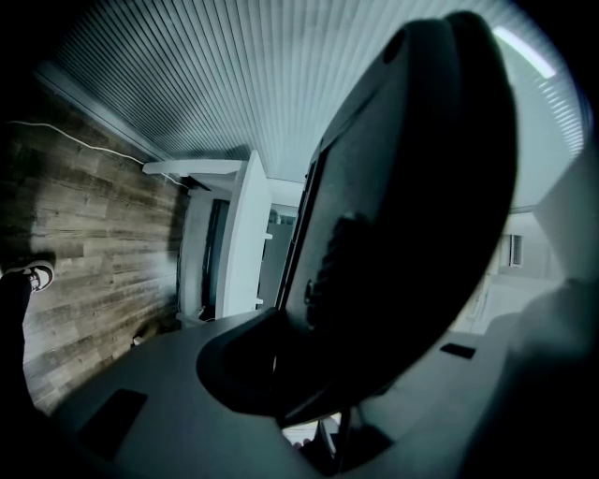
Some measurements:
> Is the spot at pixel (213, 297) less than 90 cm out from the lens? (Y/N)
N
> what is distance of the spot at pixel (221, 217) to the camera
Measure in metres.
1.294
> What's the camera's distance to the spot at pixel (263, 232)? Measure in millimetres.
1035
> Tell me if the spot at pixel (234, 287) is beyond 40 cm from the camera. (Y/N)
Y
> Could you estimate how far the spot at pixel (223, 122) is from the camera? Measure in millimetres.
432
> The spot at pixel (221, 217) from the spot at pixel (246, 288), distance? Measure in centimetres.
86.0
